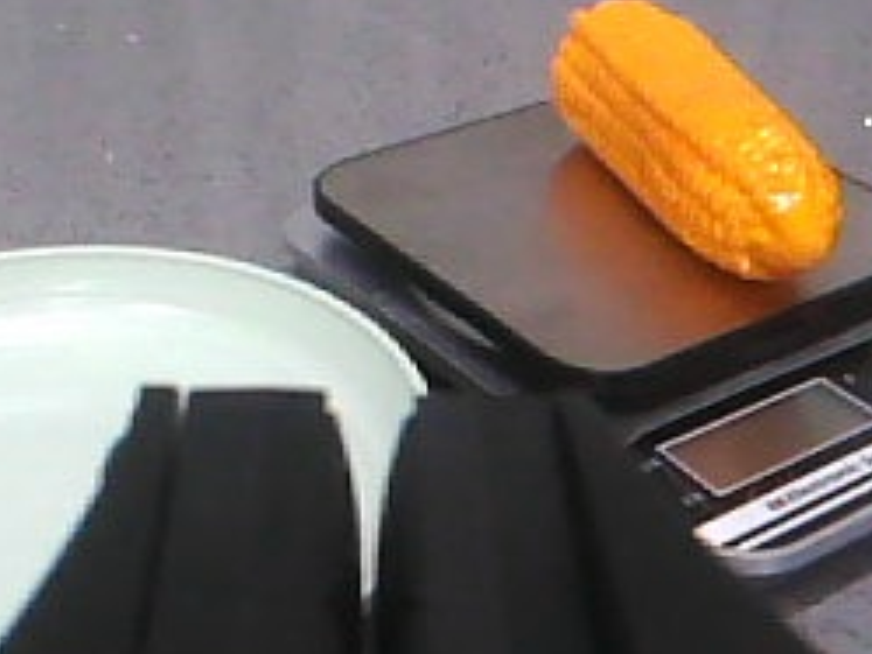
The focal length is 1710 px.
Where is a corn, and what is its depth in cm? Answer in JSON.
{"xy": [709, 155], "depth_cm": 45.7}
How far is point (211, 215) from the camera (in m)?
0.579
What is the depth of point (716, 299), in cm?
44.9
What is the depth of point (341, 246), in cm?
52.1
